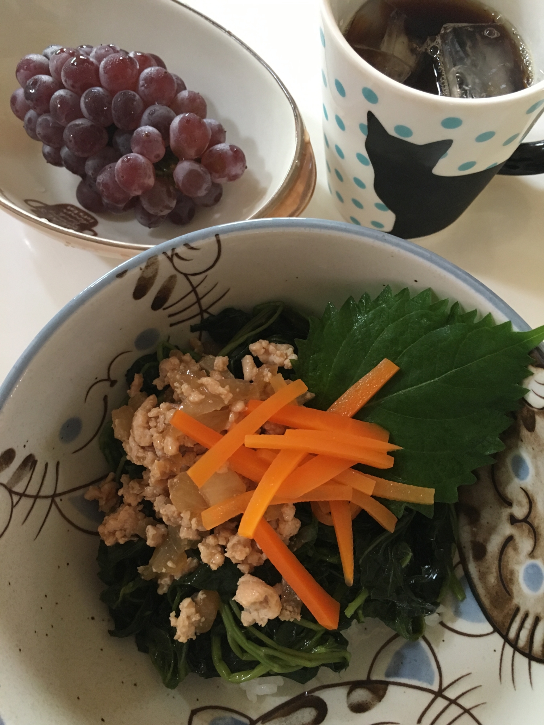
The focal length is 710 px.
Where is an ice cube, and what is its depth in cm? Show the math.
Position in the image: (477, 60)
Edges: (442, 27), (512, 92)
Span in the image = √((512 − 442)² + (92 − 27)²) = 96 px
Actual span ≈ 3.5 cm
Depth = focal length × actual span ÷ span in the image = 710 × 3.5 ÷ 96 = 25.9 cm
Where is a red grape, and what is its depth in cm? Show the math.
Position in the image: (188, 135)
Edges: (188, 113), (189, 158)
Span in the image = √((189 − 188)² + (158 − 113)²) = 45 px
Actual span ≈ 1.8 cm
Depth = focal length × actual span ÷ span in the image = 710 × 1.8 ÷ 45 = 28.4 cm
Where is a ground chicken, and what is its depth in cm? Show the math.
Position in the image: (256, 601)
Edges: (243, 575), (267, 621)
Span in the image = √((267 − 243)² + (621 − 575)²) = 52 px
Actual span ≈ 1.7 cm
Depth = focal length × actual span ÷ span in the image = 710 × 1.7 ÷ 52 = 23.2 cm
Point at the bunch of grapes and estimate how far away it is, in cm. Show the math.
Position in the image: (125, 132)
Edges: (19, 64), (221, 193)
Span in the image = √((221 − 19)² + (193 − 64)²) = 240 px
Actual span ≈ 10.0 cm
Depth = focal length × actual span ÷ span in the image = 710 × 10.0 ÷ 240 = 29.6 cm
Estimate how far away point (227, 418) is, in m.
0.25
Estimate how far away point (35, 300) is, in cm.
30.4
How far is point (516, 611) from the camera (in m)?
0.23
